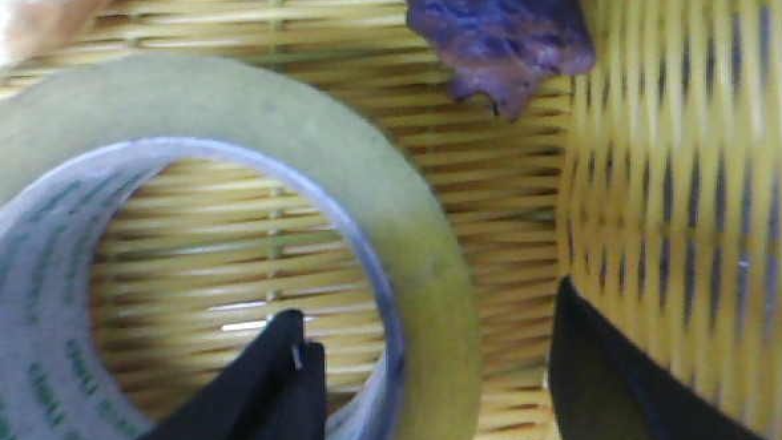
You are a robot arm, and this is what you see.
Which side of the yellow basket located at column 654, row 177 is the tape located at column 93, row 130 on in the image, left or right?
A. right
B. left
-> B.
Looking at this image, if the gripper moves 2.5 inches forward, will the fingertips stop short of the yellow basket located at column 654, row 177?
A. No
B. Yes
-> A.
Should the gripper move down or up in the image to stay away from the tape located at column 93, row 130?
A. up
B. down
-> B.
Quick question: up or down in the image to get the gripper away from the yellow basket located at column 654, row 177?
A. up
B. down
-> B.
